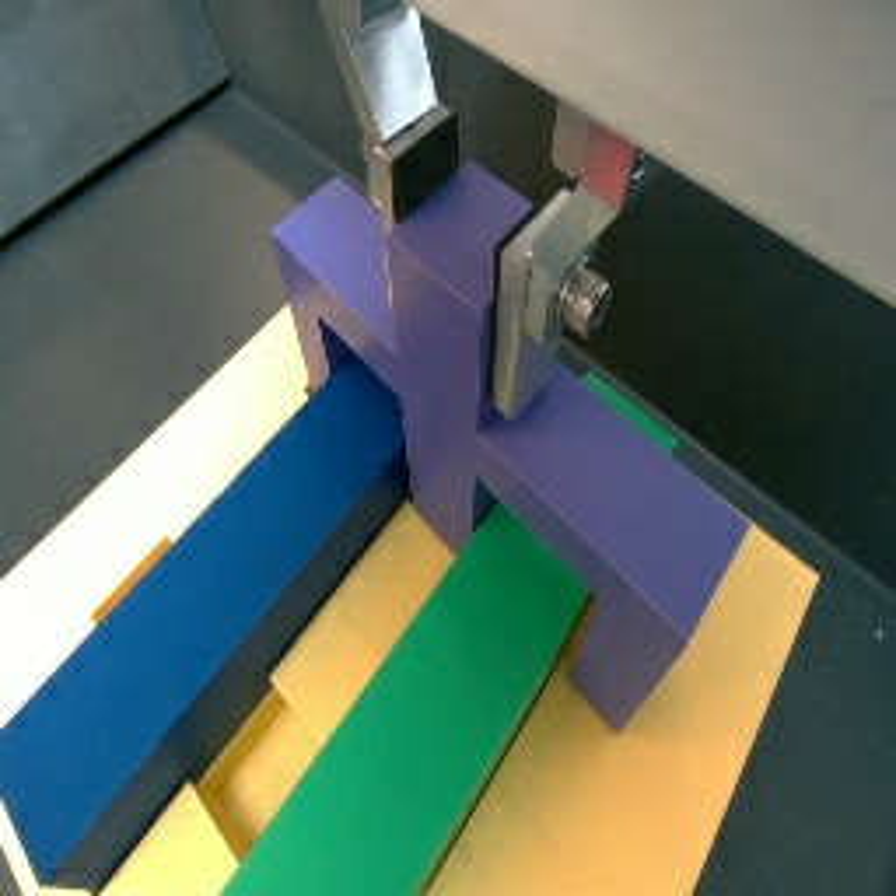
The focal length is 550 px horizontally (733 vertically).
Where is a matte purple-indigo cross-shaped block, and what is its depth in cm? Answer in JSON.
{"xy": [656, 547], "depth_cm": 12.8}
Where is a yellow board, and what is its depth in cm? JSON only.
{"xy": [183, 855], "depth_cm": 16.4}
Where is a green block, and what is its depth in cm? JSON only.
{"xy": [397, 782], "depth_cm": 14.7}
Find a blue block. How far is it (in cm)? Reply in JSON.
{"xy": [159, 687], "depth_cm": 15.9}
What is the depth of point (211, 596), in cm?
17.0
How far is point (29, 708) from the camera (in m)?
0.157
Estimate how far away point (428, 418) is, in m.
0.160
